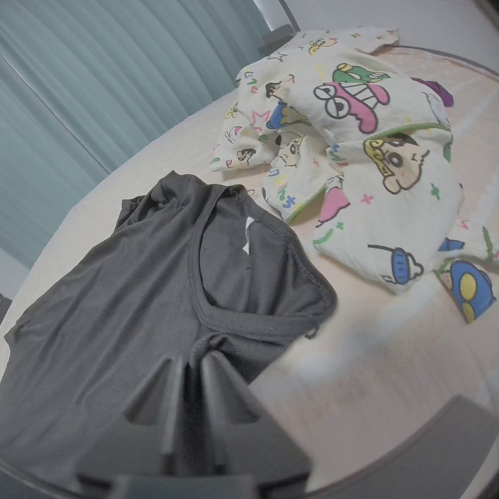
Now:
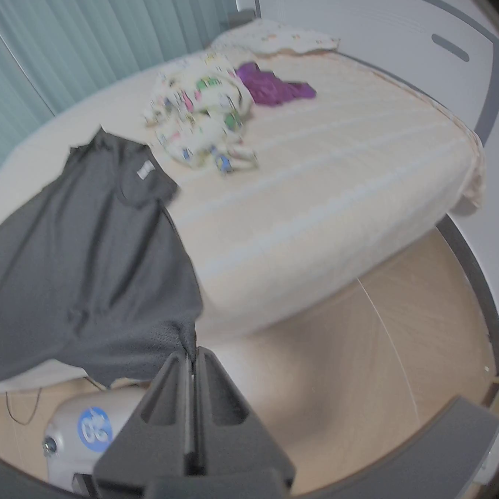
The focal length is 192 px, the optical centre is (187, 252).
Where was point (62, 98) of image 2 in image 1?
[116, 156]
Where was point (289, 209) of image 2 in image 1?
out of view
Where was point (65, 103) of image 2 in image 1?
[119, 161]
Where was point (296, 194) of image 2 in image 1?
out of view
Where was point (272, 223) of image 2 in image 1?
out of view
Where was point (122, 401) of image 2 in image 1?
out of view
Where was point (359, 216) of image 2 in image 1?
out of view
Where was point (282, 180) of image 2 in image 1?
out of view
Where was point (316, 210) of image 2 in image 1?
out of view
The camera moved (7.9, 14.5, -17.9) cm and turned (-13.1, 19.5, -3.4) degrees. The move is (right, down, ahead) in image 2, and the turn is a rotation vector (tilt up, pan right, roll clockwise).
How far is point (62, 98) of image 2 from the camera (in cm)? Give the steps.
Match in image 1: (116, 156)
Lens distortion: too large to triangulate
Estimated depth ≈ 106.9 cm
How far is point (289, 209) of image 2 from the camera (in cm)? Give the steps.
Match in image 1: out of view, so can't triangulate
Estimated depth ≈ 21.7 cm
